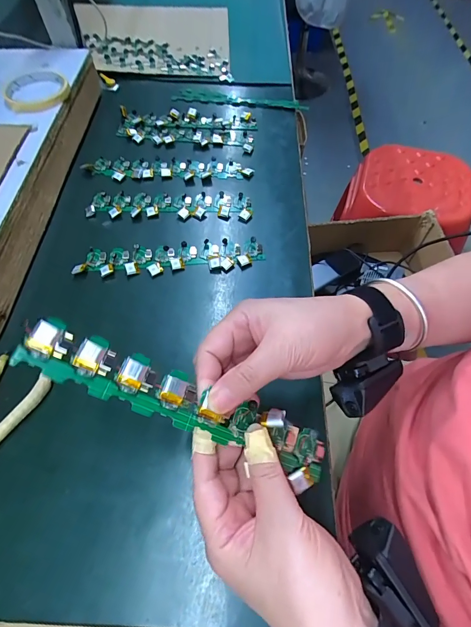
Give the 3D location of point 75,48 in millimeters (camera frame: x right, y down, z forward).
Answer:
(-270, -448, 574)

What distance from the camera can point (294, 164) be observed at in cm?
52.8

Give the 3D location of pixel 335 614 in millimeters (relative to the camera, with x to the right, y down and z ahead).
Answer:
(53, 160, 181)

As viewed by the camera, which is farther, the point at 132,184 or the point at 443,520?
the point at 132,184

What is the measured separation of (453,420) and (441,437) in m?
0.02

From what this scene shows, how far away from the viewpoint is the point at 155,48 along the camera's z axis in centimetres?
70.1

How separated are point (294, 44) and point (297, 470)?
8.512ft

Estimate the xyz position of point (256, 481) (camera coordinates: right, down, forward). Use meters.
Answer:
(0.013, 0.106, 0.214)

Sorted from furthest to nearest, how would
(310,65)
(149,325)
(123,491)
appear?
(310,65) → (149,325) → (123,491)

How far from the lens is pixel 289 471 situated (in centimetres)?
24.8

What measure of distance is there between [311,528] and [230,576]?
0.183 feet

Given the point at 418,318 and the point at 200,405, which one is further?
the point at 418,318

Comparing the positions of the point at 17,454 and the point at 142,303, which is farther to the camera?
the point at 142,303

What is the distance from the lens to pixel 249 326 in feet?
0.81

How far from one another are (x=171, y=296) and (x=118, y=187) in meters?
0.21

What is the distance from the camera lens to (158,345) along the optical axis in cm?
37.8

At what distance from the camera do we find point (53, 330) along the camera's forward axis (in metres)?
0.21

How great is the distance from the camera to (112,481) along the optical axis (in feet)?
1.01

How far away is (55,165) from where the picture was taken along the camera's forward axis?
18.12 inches

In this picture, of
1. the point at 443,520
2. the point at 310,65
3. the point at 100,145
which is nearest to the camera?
the point at 443,520

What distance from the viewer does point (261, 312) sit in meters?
0.25

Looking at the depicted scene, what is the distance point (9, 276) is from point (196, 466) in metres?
0.31

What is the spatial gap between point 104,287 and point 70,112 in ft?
0.94
